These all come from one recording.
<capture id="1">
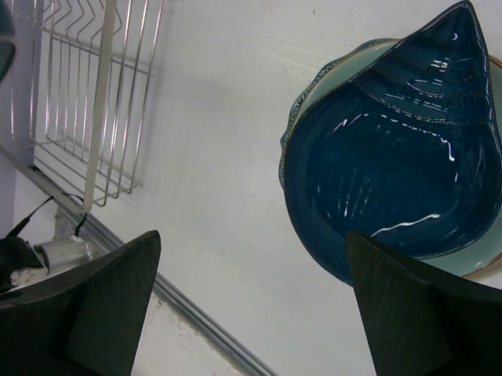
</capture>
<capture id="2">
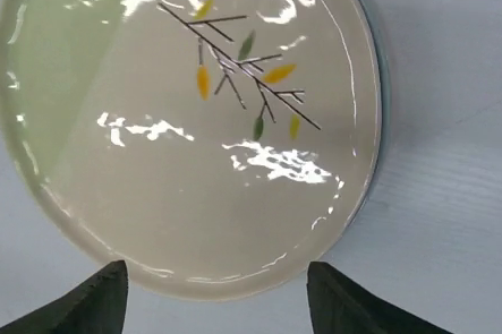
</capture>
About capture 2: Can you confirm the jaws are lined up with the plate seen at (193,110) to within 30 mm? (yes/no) Yes
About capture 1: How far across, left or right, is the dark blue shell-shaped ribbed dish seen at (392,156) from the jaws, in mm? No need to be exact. 110 mm right or so.
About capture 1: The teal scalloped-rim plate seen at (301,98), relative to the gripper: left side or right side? Right for the teal scalloped-rim plate seen at (301,98).
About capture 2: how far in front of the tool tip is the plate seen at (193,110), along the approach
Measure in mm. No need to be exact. It's 110 mm.
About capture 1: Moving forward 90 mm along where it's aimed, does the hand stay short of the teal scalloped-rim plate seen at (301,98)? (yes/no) Yes
